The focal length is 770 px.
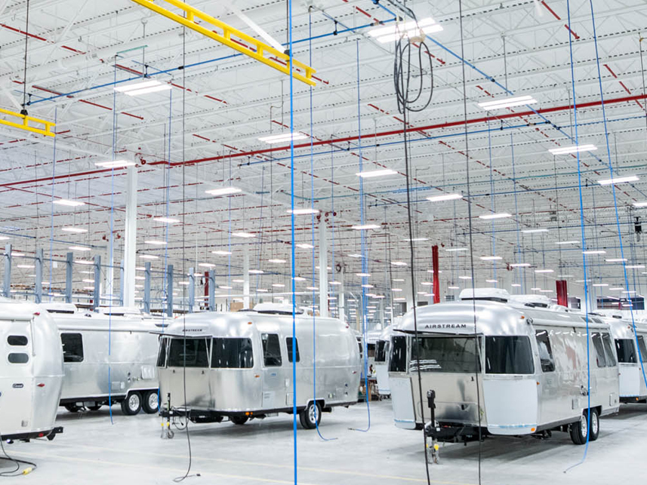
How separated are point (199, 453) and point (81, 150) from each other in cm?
1190

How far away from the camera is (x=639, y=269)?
48681mm

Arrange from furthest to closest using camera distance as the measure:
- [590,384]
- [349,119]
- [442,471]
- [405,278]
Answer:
[405,278], [349,119], [590,384], [442,471]

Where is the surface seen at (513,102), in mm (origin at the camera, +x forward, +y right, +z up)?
(15513, 3505, 2652)

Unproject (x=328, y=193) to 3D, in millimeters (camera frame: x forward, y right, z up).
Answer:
(31292, 115, 1947)

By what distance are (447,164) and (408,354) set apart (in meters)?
15.5

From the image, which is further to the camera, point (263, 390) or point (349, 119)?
point (349, 119)

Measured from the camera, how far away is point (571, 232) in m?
39.7

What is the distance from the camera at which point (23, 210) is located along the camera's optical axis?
105 ft

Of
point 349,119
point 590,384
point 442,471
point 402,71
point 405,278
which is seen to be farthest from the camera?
point 405,278

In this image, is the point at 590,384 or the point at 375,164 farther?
the point at 375,164

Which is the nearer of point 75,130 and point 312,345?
point 312,345

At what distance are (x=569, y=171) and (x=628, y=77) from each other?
8.62 meters

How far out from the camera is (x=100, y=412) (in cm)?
2020

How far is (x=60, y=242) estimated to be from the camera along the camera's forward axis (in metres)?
40.2

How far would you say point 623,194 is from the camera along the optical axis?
32158 millimetres

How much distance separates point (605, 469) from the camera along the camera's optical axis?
12.0 m

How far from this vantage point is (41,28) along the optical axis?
15928 millimetres

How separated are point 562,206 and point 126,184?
18245 mm

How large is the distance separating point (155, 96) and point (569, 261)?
35.8m

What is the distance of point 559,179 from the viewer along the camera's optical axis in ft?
98.7

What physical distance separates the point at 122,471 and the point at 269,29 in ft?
32.7

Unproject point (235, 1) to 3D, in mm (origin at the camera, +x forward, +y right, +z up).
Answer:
(15298, -1772, 4774)
